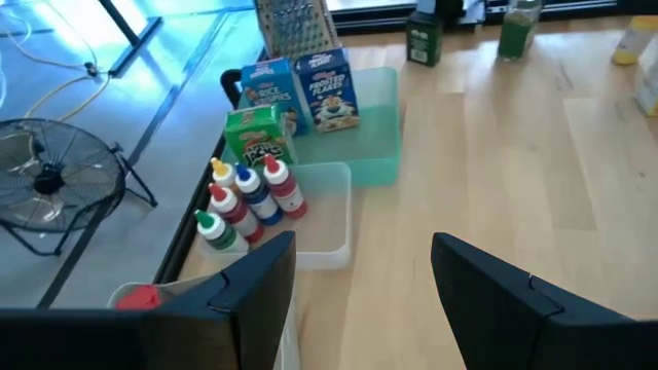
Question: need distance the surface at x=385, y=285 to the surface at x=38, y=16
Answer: Around 175in

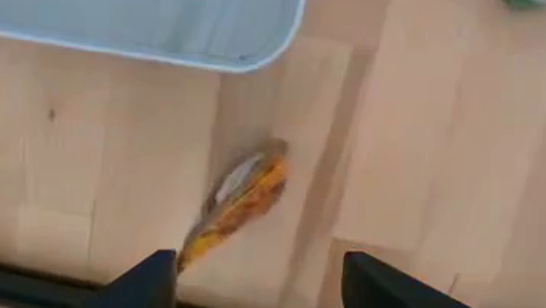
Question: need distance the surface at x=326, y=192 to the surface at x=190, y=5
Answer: Around 5in

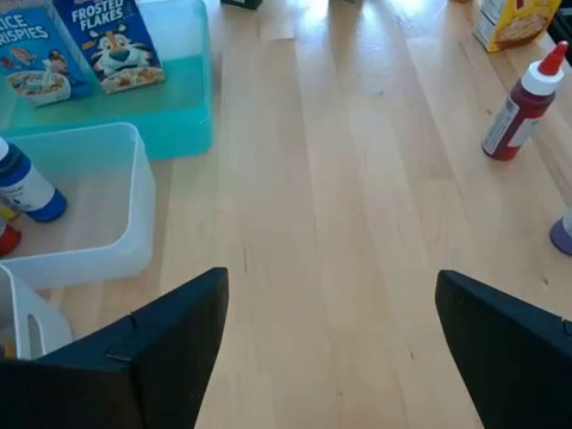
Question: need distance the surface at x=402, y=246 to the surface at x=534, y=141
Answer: Around 8in

